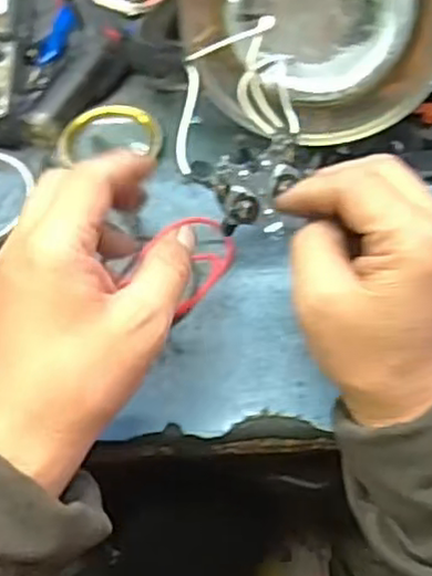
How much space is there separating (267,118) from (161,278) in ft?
0.467

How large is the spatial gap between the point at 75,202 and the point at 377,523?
20.6cm

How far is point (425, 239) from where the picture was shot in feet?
1.065

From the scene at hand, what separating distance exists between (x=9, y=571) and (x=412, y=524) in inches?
6.98

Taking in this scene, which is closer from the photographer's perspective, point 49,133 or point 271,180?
point 271,180

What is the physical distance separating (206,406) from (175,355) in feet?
0.118

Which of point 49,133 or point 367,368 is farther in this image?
point 49,133

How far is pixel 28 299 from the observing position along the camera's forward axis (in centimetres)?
32.7

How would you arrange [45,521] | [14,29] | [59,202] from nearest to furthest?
[45,521] → [59,202] → [14,29]

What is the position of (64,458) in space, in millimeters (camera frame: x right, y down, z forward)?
(-65, 74, 323)

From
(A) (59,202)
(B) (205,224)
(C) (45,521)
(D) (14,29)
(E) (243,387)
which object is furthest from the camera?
(D) (14,29)

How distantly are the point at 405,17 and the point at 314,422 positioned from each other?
0.765 feet

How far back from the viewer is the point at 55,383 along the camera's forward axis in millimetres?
317

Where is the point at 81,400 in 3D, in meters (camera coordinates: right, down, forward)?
(-0.057, 0.048, 0.318)

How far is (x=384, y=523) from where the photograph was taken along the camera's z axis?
0.352 meters

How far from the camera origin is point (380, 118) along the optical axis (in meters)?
0.455

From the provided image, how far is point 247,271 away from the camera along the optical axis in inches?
18.17

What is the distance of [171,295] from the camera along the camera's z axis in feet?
1.138

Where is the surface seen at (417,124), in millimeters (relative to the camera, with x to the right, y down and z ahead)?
(140, -114, 512)

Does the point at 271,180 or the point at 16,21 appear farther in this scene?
the point at 16,21

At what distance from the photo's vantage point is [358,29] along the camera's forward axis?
43.3 cm

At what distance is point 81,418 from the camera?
1.051ft

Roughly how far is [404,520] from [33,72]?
0.419m
